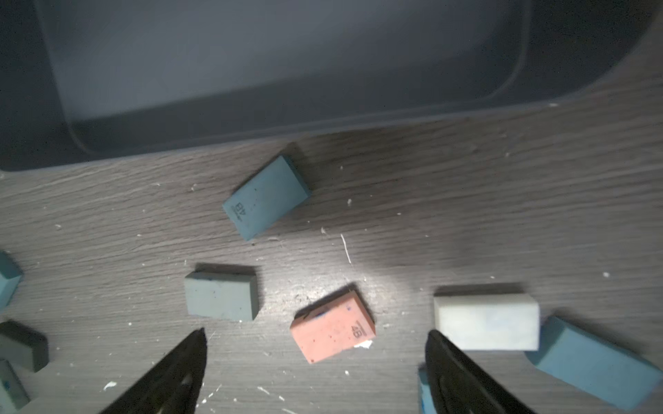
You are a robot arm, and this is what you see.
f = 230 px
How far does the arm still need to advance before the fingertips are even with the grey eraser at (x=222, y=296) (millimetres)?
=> 43mm.
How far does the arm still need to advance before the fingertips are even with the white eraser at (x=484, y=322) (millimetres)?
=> 19mm.
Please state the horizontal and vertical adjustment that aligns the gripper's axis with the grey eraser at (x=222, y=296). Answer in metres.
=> Left 0.062m, down 0.022m.
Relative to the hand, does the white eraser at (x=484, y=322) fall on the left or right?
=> Right.
